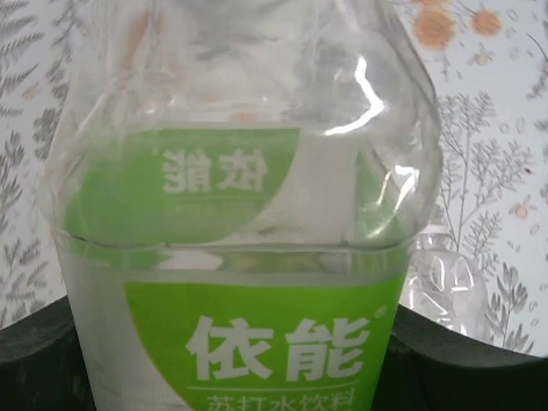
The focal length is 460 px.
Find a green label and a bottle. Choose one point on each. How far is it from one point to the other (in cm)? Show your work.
Green label: pixel (275, 365), depth: about 7.3 cm
Bottle: pixel (203, 322), depth: about 7.1 cm
Gap in the image plane: about 1.4 cm
Depth gap = 7.3 - 7.1 = 0.2 cm
Distance = sqrt(gap in the image plane^2 + depth gap^2) = sqrt(1.4^2 + 0.2^2) = 1.4 cm
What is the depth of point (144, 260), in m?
0.070
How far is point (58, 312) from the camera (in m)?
0.094
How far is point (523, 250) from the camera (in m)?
0.317
